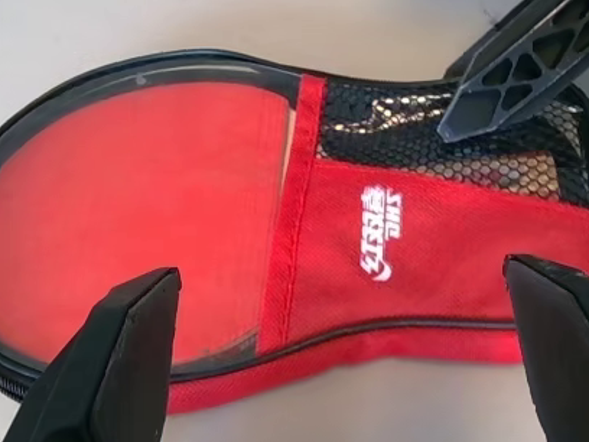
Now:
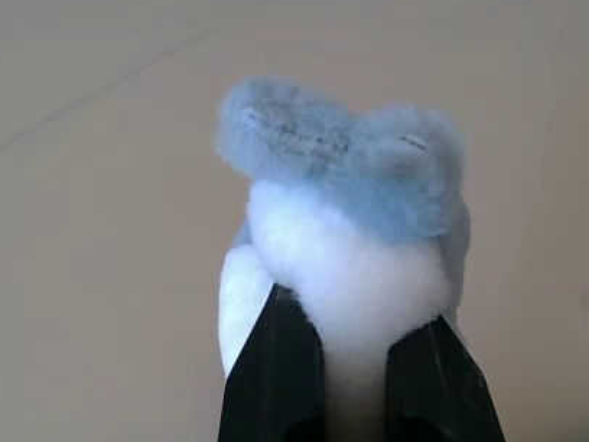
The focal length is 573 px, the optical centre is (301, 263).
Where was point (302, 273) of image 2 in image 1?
out of view
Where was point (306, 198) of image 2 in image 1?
out of view
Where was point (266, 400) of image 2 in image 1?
on the gripper
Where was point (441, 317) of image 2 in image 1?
on the gripper
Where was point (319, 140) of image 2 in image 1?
out of view
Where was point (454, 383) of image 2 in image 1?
on the gripper
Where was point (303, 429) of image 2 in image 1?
on the gripper
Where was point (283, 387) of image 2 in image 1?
on the gripper
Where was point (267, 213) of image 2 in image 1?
out of view
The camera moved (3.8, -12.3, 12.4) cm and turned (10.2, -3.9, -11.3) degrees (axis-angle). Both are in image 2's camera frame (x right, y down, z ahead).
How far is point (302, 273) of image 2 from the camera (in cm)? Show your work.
In image 1: out of view, so can't triangulate
Depth ≈ 9.3 cm
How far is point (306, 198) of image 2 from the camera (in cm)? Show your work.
In image 1: out of view, so can't triangulate
Depth ≈ 9.4 cm
